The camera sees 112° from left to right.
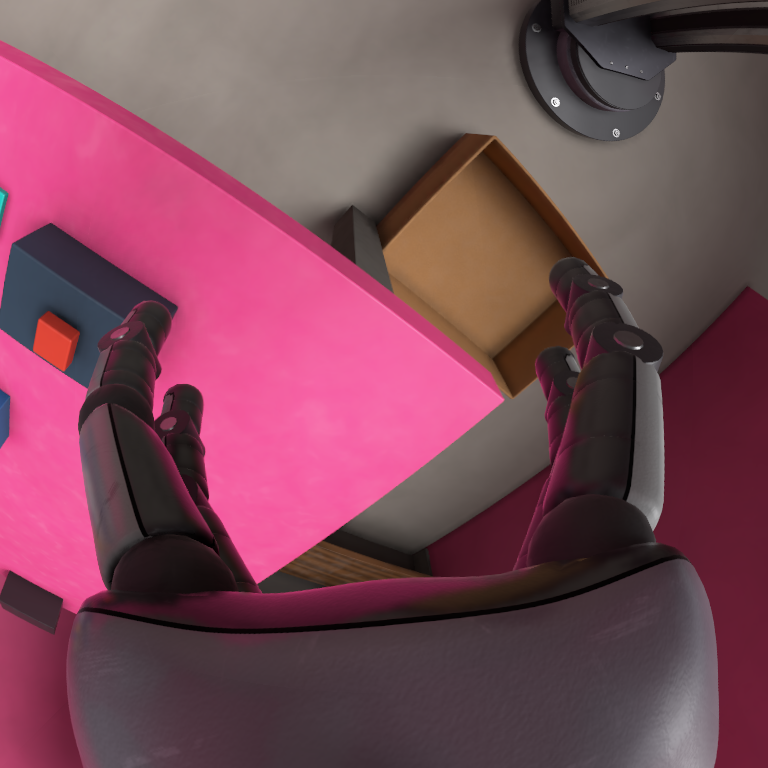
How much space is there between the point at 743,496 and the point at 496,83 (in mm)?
1511

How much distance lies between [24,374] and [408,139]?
3.150 feet

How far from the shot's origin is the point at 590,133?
0.827 metres

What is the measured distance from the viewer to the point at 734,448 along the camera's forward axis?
101.9 centimetres

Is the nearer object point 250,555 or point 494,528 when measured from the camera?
point 250,555

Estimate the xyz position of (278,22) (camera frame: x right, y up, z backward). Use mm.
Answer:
(-259, 887, -651)

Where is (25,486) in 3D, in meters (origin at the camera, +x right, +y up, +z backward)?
(-0.572, -0.164, -0.428)

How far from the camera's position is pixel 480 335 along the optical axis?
1.248m

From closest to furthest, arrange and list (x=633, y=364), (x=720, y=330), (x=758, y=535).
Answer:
(x=633, y=364)
(x=758, y=535)
(x=720, y=330)

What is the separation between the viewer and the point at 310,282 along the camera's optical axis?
0.982 feet

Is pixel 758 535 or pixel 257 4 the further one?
pixel 758 535

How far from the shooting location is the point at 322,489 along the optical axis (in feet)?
1.481

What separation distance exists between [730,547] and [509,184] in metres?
1.370

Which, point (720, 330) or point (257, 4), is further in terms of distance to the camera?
point (720, 330)

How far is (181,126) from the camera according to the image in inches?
30.78

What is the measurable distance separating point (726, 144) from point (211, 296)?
65.32 inches

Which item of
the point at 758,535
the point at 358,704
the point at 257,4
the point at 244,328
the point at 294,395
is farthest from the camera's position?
the point at 758,535

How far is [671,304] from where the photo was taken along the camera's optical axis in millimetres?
1229

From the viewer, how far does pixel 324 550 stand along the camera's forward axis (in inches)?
52.66

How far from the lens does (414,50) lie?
73.0 centimetres

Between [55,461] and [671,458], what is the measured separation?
178.1 cm

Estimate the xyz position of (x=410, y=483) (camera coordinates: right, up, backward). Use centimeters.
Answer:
(11.6, -43.5, -168.2)

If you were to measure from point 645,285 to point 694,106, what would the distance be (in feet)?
2.266
